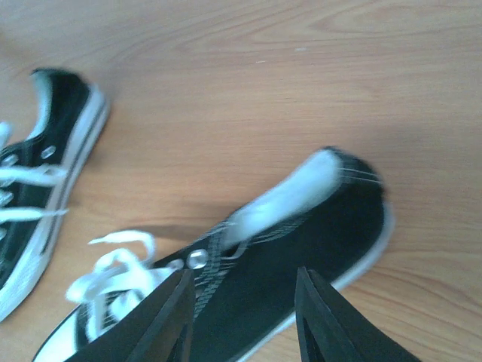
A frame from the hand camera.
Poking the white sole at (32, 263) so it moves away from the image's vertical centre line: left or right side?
Right

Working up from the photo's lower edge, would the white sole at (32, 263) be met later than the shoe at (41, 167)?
No

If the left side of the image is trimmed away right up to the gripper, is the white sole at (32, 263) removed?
Yes

